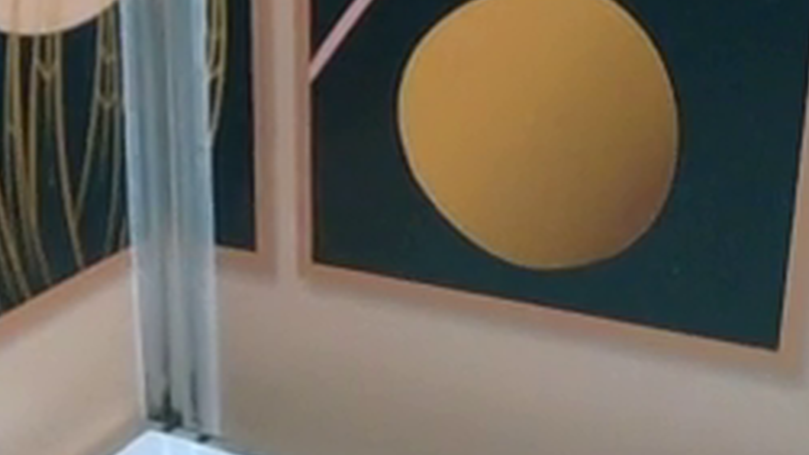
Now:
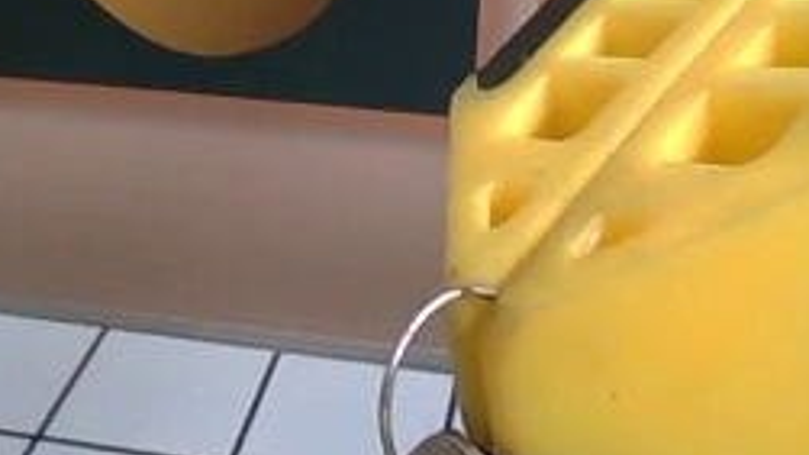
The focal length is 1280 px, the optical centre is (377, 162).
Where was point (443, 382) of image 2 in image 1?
out of view
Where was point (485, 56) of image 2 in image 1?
[790, 296]
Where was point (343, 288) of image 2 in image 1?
out of view
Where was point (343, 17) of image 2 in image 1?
[659, 244]
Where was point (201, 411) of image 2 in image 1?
out of view
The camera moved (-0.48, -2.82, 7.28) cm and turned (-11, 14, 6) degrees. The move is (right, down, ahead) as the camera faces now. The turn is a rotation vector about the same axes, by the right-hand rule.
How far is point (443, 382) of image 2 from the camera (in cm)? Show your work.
Match in image 1: out of view, so can't triangulate
Depth by eye ≈ 68.3 cm
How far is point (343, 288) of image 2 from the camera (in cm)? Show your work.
Match in image 1: out of view, so can't triangulate
Depth by eye ≈ 77.9 cm
